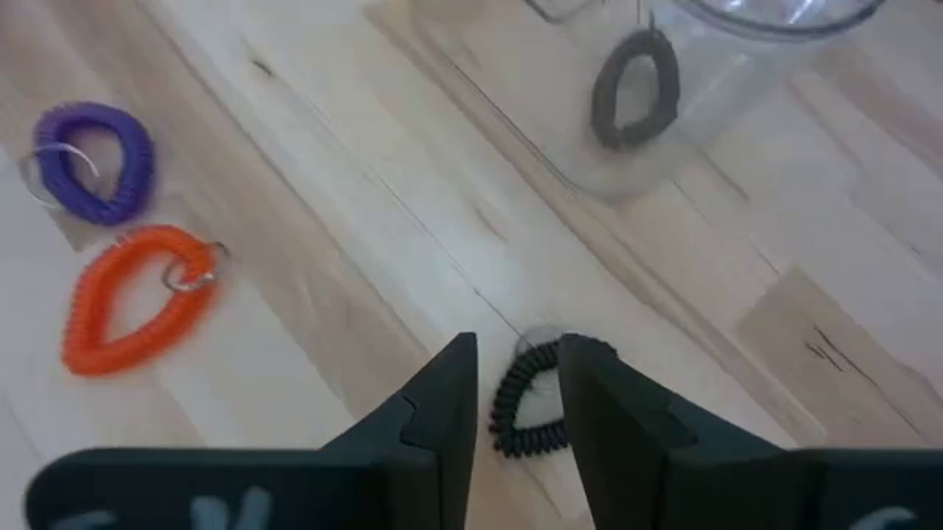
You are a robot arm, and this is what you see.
End effector frame, image vertical: up or down toward the black coil @ (532, 401)?
down

Would a move to the left bring the gripper in line with the black coil @ (532, 401)? Write 1 for yes and 0 for no.
0

